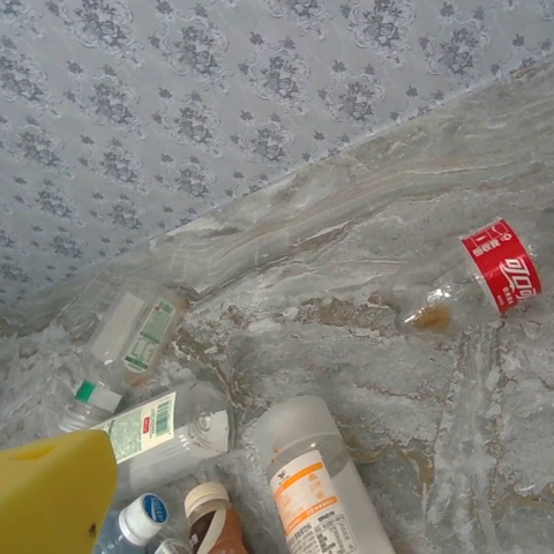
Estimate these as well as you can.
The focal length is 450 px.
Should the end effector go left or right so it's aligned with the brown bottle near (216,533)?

The answer is left.

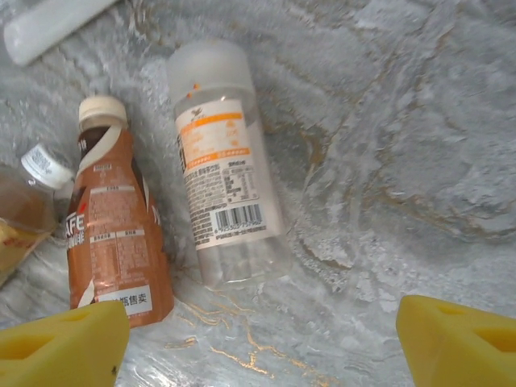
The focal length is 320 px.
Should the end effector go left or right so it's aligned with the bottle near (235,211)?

The answer is left.

